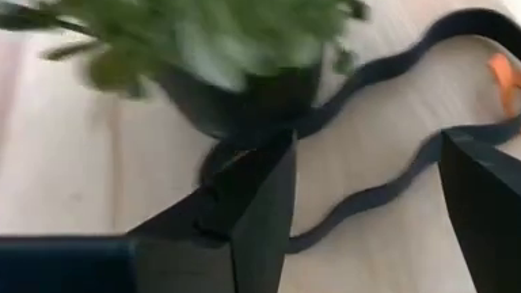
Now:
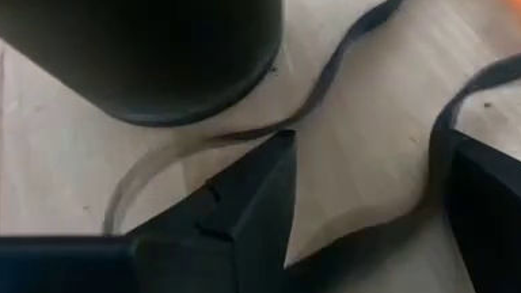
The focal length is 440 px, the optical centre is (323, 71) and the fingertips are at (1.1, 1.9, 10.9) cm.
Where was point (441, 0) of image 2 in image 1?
[438, 71]
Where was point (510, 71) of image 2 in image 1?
[485, 134]
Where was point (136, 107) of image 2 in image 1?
[218, 126]
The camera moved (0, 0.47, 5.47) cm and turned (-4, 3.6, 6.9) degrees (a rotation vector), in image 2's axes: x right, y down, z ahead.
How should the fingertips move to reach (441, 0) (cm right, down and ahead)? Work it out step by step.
In image 1: (438, 71)
Lens distortion: small
With the camera's turn undone = (438, 71) rotated by (4, -3.6, -6.9) degrees = (407, 28)
Parallax in x = 407 - 441 = -34 px
Pixels from centre = 407 - 323 = 84 px
Depth = (focal length * move right - pixels from centre * move ahead) / parallax = (440 * 0 - 84 * 5.47) / (-34) = (0 - 459.48) / (-34) = -459.48 / (-34) = 13.5 cm
Right of the camera = (x - centre x) * depth / focal length = (441 - 323) * 13.5 / 440 = 3.6 cm
Down from the camera = (y - centre y) * depth / focal length = (0 - 71) * 13.5 / 440 = -2.2 cm
From the fingertips = (right, down, depth) - fingertips = (3.6, -2.2, 13.5) - (1.1, 1.9, 10.9) = (2.5, -4.1, 2.6) cm
Between the fingers? no
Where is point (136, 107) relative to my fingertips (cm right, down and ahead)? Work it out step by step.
In image 1: (218, 126)
Lens distortion: small
With the camera's turn undone = (218, 126) rotated by (4, -3.6, -6.9) degrees = (195, 110)
Parallax in x = 195 - 136 = 59 px
Pixels from centre = 195 - 323 = -128 px
Depth = (focal length * move right - pixels from centre * move ahead) / parallax = (440 * 0 - (-128) * 5.47) / 59 = (0 - (-700.16)) / 59 = 700.16 / 59 = 11.9 cm
Right of the camera = (x - centre x) * depth / focal length = (136 - 323) * 11.9 / 440 = -5.1 cm
Down from the camera = (y - centre y) * depth / focal length = (107 - 71) * 11.9 / 440 = 1.0 cm
From the fingertips = (right, down, depth) - fingertips = (-5.1, 1.0, 11.9) - (1.1, 1.9, 10.9) = (-6.2, -0.9, 1.0) cm
Between the fingers? no
